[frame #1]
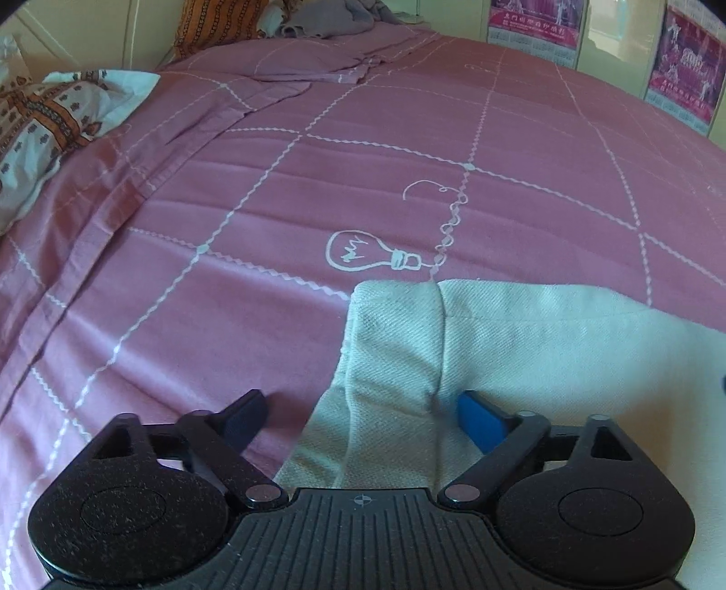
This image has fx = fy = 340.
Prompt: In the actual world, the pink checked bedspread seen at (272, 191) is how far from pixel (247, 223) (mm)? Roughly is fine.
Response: Roughly 37 millimeters

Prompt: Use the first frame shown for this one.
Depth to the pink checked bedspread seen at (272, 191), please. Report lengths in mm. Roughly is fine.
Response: Roughly 250 millimeters

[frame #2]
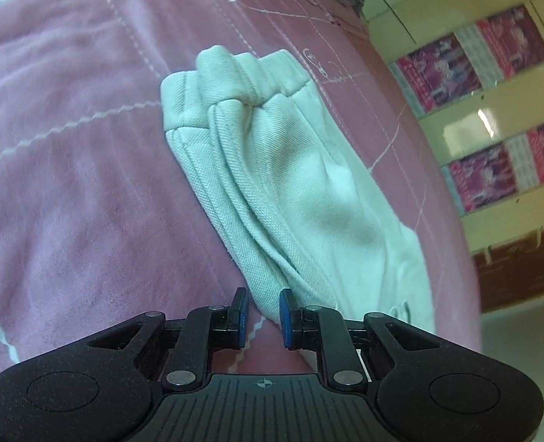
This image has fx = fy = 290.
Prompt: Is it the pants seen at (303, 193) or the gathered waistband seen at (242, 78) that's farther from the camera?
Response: The pants

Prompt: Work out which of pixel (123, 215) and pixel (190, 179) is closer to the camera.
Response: Pixel (123, 215)

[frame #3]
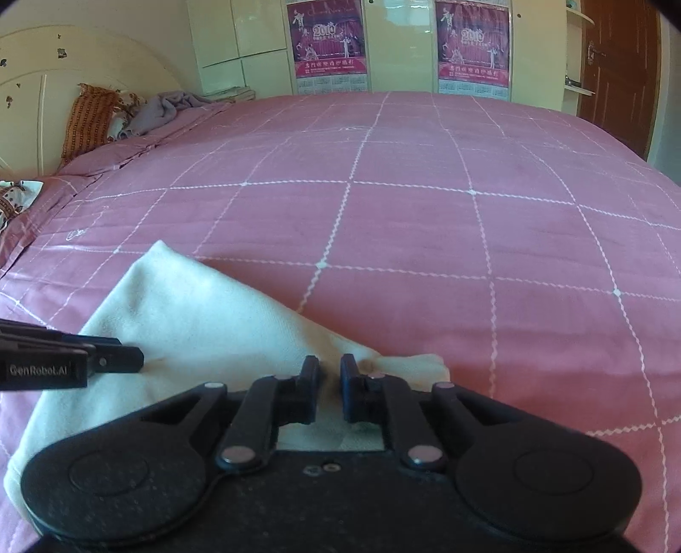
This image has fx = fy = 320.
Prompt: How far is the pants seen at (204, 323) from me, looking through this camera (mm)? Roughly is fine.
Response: Roughly 209 millimeters

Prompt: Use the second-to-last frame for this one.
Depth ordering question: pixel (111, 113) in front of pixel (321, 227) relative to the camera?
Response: Yes

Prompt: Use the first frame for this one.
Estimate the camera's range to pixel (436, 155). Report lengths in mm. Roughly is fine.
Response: Roughly 263 millimeters

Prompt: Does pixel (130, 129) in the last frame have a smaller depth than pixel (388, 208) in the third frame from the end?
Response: No

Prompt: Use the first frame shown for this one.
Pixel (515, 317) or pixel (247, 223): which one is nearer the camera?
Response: Pixel (515, 317)

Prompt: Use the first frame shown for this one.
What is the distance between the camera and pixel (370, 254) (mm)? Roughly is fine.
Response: Roughly 209 millimeters

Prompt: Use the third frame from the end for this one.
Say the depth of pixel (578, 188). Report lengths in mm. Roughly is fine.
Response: Roughly 238 millimeters

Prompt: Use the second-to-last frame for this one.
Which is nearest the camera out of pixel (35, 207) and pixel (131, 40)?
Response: Pixel (35, 207)

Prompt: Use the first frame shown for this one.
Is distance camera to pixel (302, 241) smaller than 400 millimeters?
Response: Yes

